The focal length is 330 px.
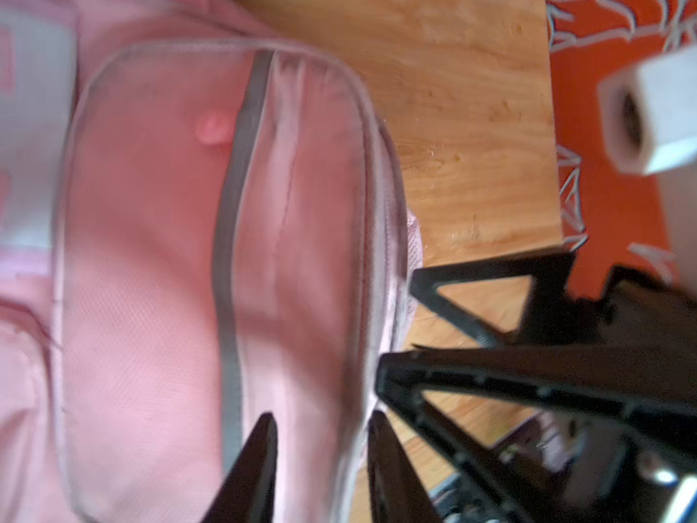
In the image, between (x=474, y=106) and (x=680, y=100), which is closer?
(x=680, y=100)

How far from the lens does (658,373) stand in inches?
3.35

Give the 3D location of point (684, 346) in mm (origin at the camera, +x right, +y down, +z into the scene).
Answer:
(85, 20, 93)

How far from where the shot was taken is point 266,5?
27.9 centimetres

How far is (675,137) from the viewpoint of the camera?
100mm

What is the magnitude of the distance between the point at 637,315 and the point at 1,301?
0.870ft

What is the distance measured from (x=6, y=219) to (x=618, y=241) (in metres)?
0.793

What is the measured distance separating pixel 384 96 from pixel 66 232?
1.049ft

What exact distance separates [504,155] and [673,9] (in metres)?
0.323

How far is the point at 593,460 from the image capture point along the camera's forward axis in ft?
0.316

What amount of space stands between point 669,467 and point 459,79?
1.472 feet

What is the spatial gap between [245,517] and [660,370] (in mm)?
98

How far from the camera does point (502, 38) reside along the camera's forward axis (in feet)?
1.613

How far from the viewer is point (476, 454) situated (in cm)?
10.8

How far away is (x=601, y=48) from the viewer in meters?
0.583

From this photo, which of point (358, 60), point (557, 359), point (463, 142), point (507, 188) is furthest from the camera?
point (507, 188)

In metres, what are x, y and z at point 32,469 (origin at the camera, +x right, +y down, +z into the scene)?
(-0.156, 0.096, 0.154)

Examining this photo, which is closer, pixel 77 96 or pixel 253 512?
pixel 253 512

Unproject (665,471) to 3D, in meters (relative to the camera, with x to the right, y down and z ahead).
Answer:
(0.073, 0.045, 0.086)

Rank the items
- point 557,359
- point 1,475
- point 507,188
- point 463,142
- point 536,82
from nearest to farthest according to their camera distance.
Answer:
point 557,359
point 1,475
point 463,142
point 507,188
point 536,82

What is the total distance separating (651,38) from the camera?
0.534m

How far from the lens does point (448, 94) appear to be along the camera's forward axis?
16.71 inches

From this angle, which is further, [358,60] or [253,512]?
[358,60]
